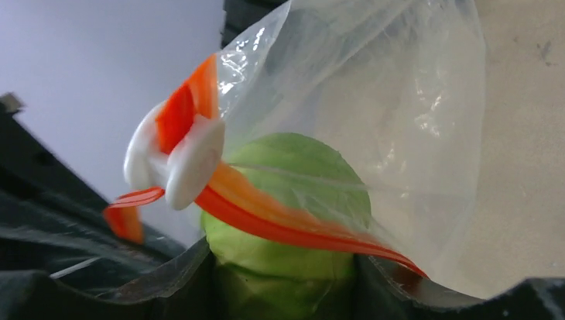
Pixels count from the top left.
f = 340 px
The depth at the surface at (546,51) is 8.4 inches.
Along the camera's viewing axis, the surface at (549,220) is 7.9 inches out.
The segment joining the surface at (546,51) and the surface at (549,220) has a length of 4.3 inches.
